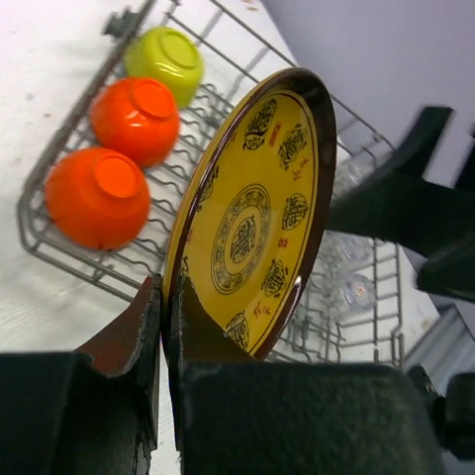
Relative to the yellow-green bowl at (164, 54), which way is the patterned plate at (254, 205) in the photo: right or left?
right
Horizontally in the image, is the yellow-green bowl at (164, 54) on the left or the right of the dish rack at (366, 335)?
left
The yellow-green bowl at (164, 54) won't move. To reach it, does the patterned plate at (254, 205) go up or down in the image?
up
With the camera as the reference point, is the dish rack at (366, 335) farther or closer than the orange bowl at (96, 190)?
farther
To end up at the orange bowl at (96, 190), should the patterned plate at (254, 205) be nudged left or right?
left
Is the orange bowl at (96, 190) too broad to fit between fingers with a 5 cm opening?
yes
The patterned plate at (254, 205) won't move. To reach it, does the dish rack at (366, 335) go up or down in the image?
up
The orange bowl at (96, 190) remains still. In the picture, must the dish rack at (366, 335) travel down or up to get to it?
up
